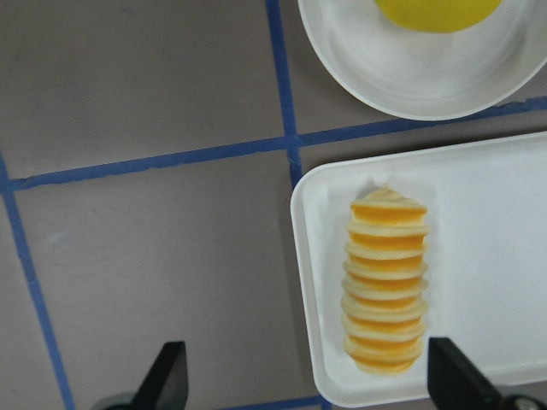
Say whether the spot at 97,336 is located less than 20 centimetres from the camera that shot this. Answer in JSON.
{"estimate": false}
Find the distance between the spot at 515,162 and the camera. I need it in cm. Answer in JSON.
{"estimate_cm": 31.8}
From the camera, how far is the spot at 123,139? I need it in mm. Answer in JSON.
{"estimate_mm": 316}
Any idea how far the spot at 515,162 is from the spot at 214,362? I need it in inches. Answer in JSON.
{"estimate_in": 12.1}
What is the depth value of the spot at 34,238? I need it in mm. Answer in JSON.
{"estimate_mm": 334}
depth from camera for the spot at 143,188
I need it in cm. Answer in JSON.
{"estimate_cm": 32.4}
